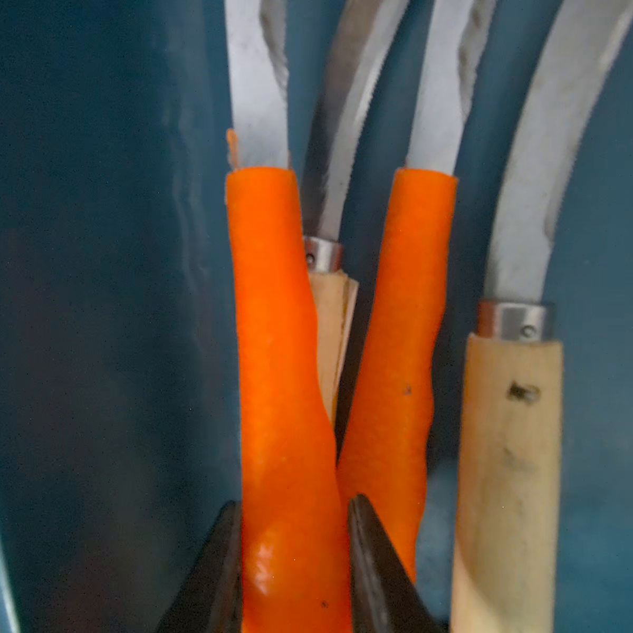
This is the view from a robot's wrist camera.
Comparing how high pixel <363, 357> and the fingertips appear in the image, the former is higher.
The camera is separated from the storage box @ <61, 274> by 82 millimeters.
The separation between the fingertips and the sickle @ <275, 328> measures 52 millimeters.
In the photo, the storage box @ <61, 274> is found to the left of the gripper.
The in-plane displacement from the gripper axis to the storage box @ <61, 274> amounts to 55 millimeters to the left and 59 millimeters up.
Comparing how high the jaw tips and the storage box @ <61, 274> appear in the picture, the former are lower.
